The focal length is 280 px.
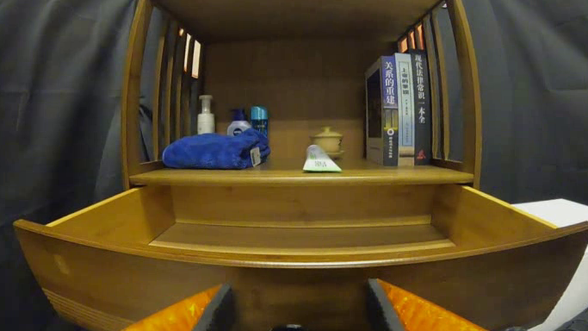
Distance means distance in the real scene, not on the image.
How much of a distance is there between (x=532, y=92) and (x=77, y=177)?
6.826 feet

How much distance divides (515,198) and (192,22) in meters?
1.544

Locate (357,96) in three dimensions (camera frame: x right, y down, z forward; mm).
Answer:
(171, -214, 732)

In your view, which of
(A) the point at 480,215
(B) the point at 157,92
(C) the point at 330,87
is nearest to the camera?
(A) the point at 480,215

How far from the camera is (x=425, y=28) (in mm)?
511

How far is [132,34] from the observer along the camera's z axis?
1.255 feet

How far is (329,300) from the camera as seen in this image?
147mm

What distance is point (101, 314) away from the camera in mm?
162

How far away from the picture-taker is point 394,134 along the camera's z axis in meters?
0.523

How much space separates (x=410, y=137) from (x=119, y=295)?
541 mm

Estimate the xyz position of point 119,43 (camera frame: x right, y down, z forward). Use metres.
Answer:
(-0.844, -0.684, 1.045)

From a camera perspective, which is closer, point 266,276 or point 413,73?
point 266,276

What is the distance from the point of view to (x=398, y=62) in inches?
20.00

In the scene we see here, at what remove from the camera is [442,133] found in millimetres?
493

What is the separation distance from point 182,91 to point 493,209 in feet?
2.270

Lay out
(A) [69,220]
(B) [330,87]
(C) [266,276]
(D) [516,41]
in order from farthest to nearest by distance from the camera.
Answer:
(D) [516,41]
(B) [330,87]
(A) [69,220]
(C) [266,276]

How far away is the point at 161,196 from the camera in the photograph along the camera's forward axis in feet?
1.524

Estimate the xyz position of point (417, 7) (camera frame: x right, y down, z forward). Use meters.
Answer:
(0.259, -0.389, 0.466)

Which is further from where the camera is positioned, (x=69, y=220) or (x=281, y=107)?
(x=281, y=107)

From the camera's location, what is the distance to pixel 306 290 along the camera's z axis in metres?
0.146

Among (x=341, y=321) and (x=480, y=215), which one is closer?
(x=341, y=321)

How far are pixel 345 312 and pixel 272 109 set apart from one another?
0.665m

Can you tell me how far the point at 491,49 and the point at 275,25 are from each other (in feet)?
3.699
